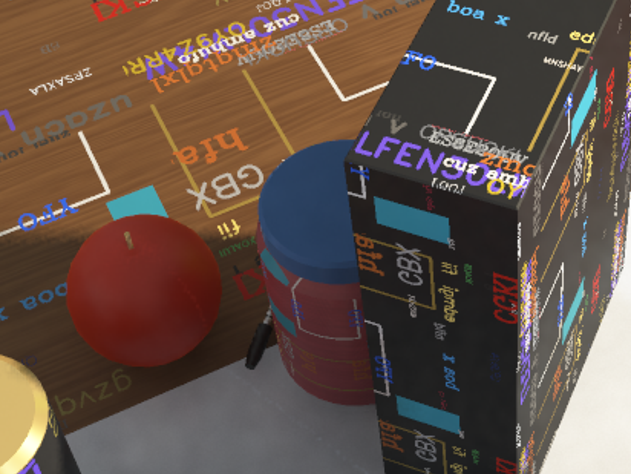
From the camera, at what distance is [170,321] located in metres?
0.709

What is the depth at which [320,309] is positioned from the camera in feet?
2.162

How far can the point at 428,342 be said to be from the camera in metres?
0.585

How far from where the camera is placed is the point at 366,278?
22.40 inches

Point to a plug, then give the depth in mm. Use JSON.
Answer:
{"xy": [259, 342], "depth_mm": 744}

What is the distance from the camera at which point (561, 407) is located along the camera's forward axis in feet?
2.280

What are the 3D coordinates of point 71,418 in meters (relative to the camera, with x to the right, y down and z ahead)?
(-0.116, 0.086, 0.740)

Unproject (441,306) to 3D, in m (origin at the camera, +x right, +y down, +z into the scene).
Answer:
(0.047, 0.025, 0.561)

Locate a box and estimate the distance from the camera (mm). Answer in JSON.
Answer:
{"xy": [501, 197], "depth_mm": 501}

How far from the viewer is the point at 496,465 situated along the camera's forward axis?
636 millimetres

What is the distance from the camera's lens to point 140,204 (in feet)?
2.683

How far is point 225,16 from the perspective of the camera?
2.956ft
